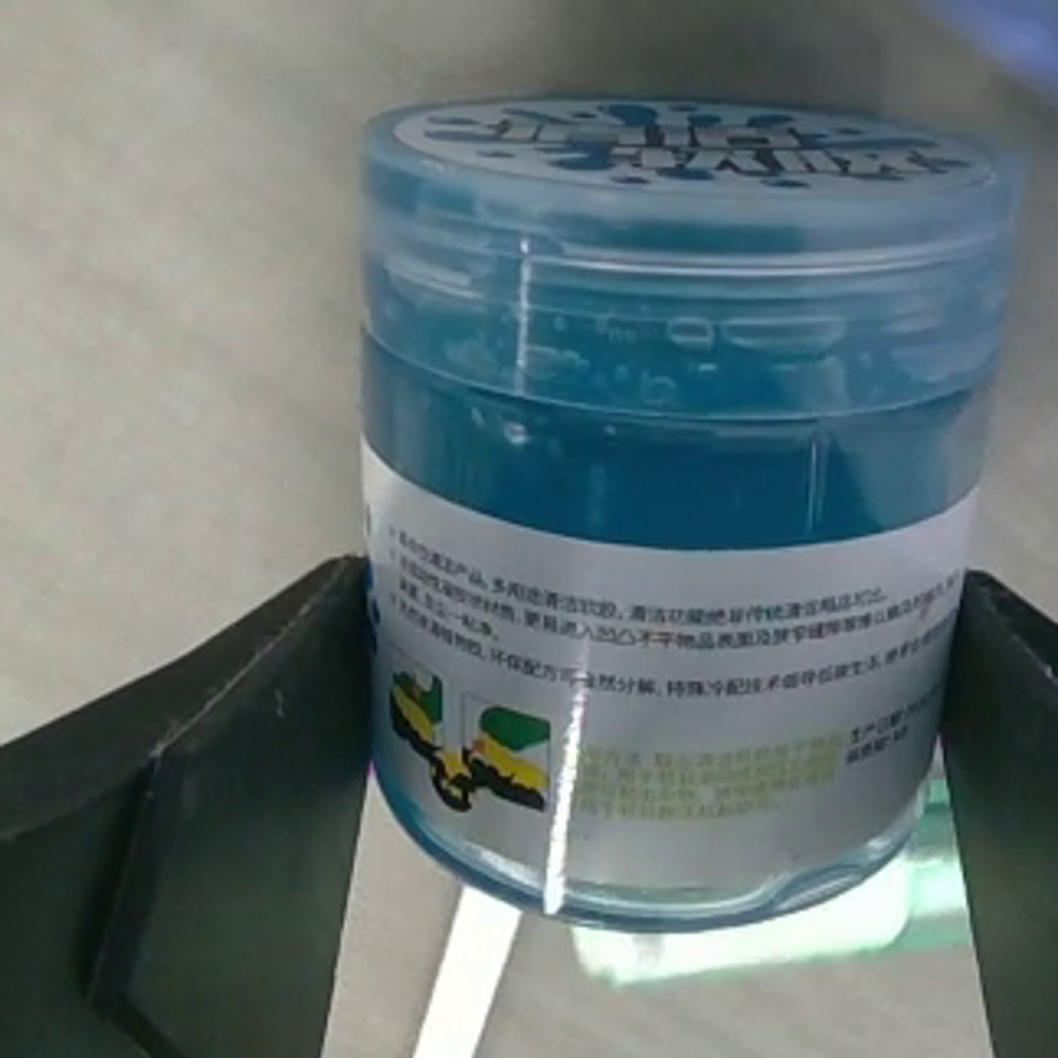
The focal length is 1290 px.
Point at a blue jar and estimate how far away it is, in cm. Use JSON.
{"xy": [686, 339], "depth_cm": 10.0}
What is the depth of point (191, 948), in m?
0.087
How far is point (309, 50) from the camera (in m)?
0.151
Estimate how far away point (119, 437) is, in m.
0.167
